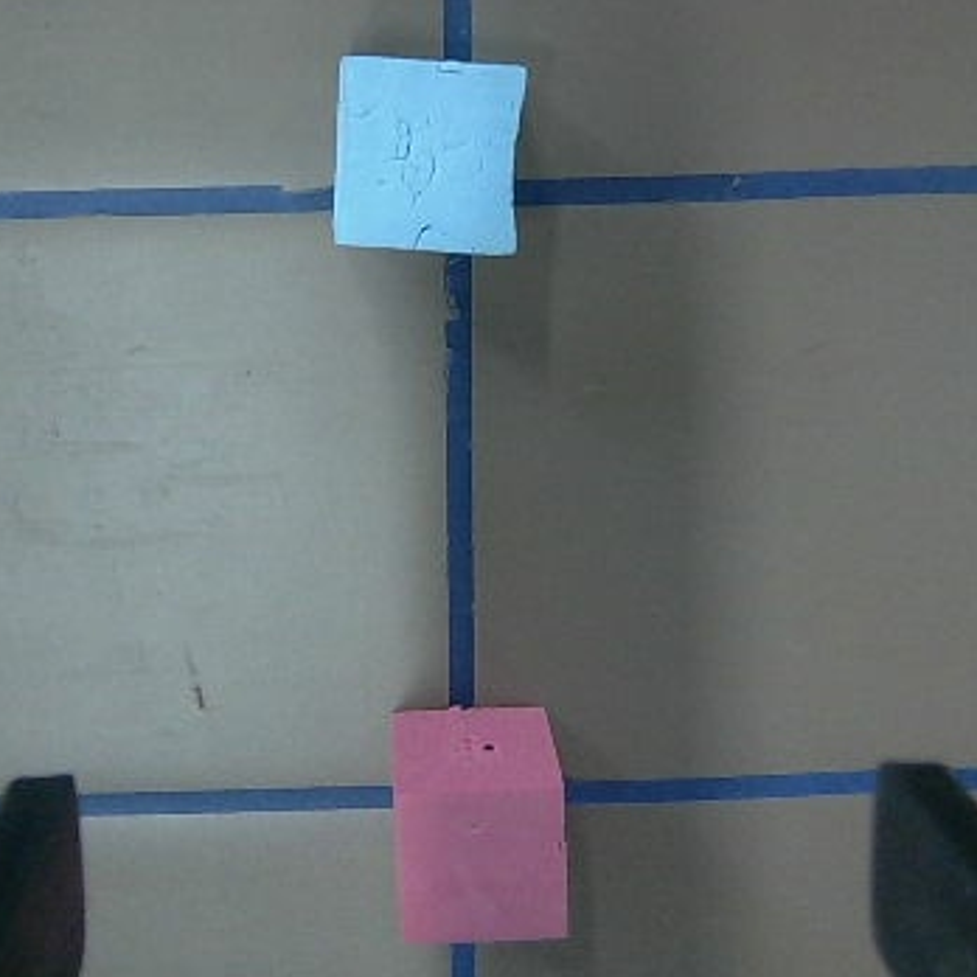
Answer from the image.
(1) To bring the magenta cube at (x=475, y=773) into line with the stationary gripper, toward which side of the picture should it be moved?
Solution: Left
(2) up or down in the image to move the gripper toward the blue block at (x=425, y=136)?
Solution: Up
(3) Tell me whether the blue block at (x=425, y=136) needs to go down or up in the image to reach the magenta cube at (x=475, y=773).
Solution: Down
